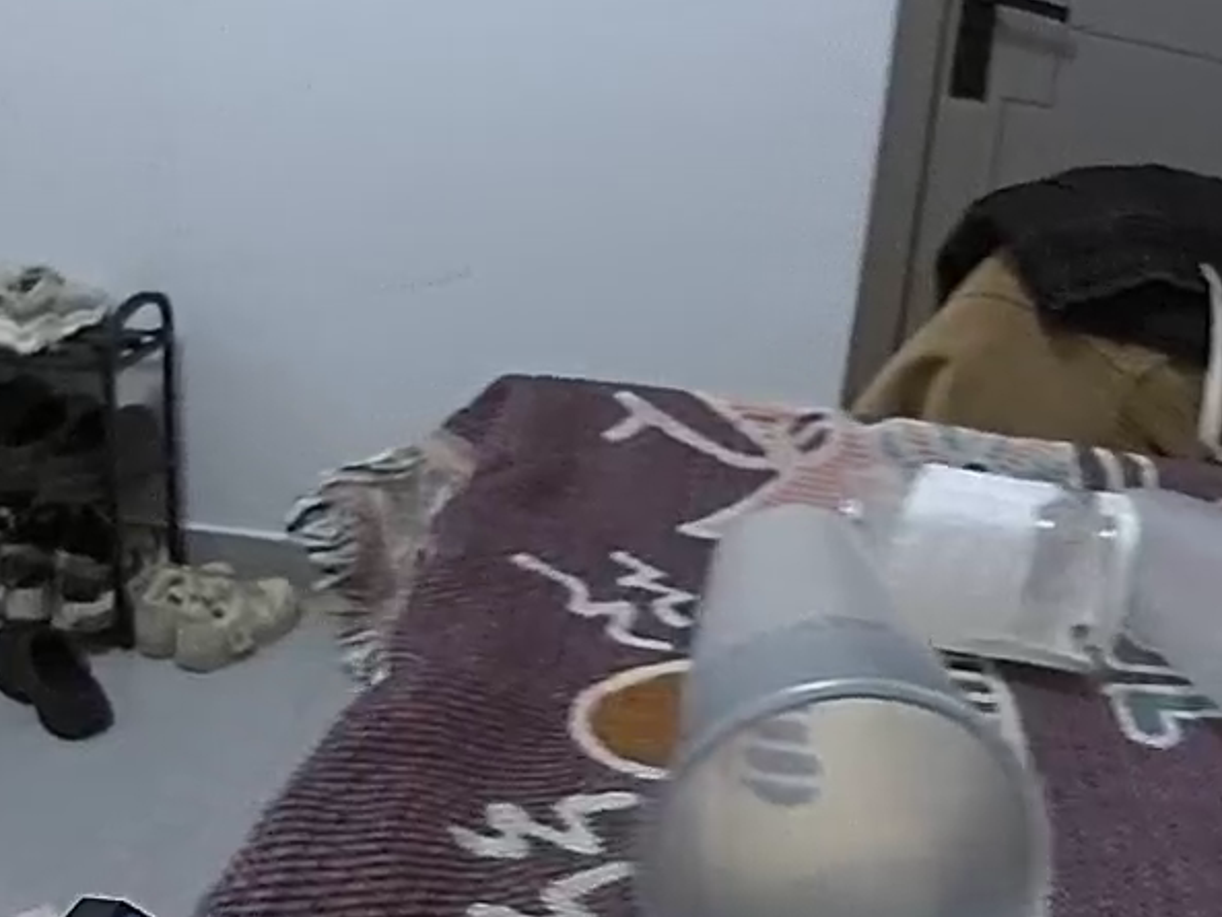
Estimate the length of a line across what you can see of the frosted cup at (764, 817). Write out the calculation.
True size ≈ 8.1 cm
Edge pixels: (639, 904), (956, 684)
Size in the image = √((956 − 639)² + (904 − 684)²) = 386 px
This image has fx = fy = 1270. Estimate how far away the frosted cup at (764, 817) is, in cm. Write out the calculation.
Distance from the camera = focal length × true size / size in the image = 1270 × 8.1 / 386 = 26.7 cm
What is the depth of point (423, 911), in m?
0.275
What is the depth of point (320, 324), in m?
1.850
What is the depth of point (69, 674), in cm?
160.7
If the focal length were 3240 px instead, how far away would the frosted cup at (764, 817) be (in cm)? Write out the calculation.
Distance from the camera = focal length × true size / size in the image = 3240 × 8.1 / 386 = 68.0 cm
